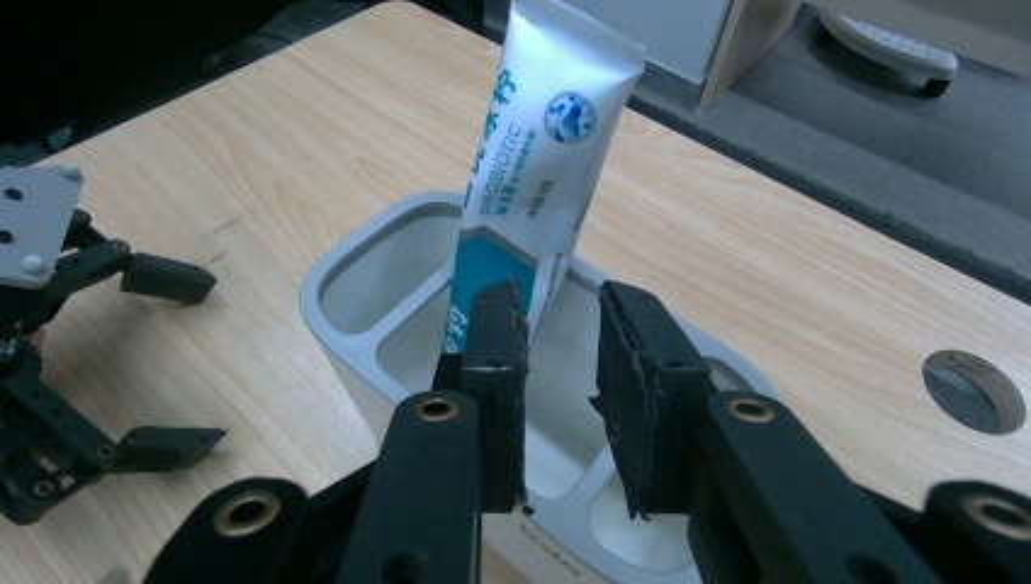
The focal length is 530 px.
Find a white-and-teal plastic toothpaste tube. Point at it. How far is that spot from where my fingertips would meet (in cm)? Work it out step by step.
Where the fingertips would meet: pixel (556, 322), depth ≈ 11.2 cm
White-and-teal plastic toothpaste tube: pixel (570, 64), depth ≈ 12.5 cm
Forward = object depth − fingertip depth = 12.5 − 11.2 = 1.3 cm
Right of the fingertips ≈ 0.4 cm
Down from the fingertips ≈ -6.0 cm
Distance = √(forward² + right² + down²) = √(1.3² + 0.4² + (-6.0)²) = 6.2 cm
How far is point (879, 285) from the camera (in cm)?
32.5
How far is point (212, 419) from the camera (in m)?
0.26
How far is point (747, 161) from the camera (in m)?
1.30
